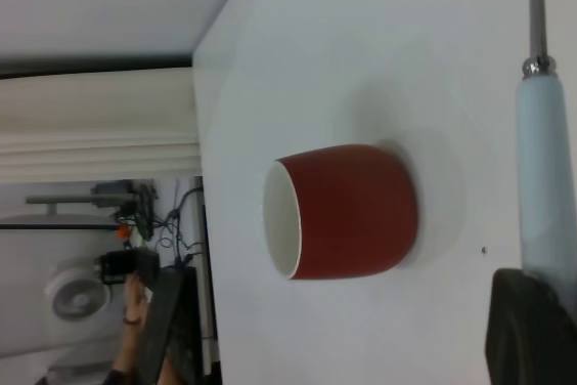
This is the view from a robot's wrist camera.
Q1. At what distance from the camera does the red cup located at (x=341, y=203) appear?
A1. 38.7 cm from the camera.

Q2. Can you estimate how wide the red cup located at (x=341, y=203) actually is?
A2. Maybe 10.6 cm.

